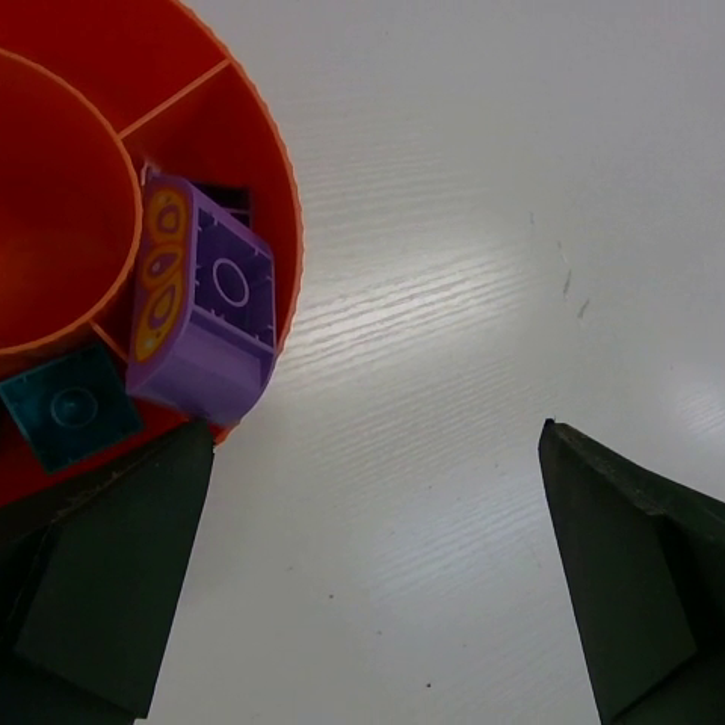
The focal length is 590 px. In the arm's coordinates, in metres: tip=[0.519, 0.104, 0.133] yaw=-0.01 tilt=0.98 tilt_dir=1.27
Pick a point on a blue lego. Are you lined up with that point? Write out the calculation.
Blue lego: pixel (70, 407)
Where the gripper would land, going straight down: (276, 418)
Gap right in the image ~ -0.072 m
Gap up in the image ~ 0.007 m
Image right, in the arm's axes = (cos(yaw), sin(yaw)) = (cos(-0.01), sin(-0.01)) = (1.000, -0.010)
Image up, in the arm's axes = (-sin(yaw), cos(yaw)) = (0.010, 1.000)
Move = gap right * image right + gap up * image up = -0.072 * (1.000, -0.010) + 0.007 * (0.010, 1.000) = (-0.072, 0.008) m
Goal = tip + move = (0.519, 0.104) + (-0.072, 0.008) = (0.447, 0.112) m
Length of the move = sqrt((-0.072)**2 + 0.008**2) = 0.072 m
Lined up (within 0.02 m)? 0.072 >= 0.02, so no
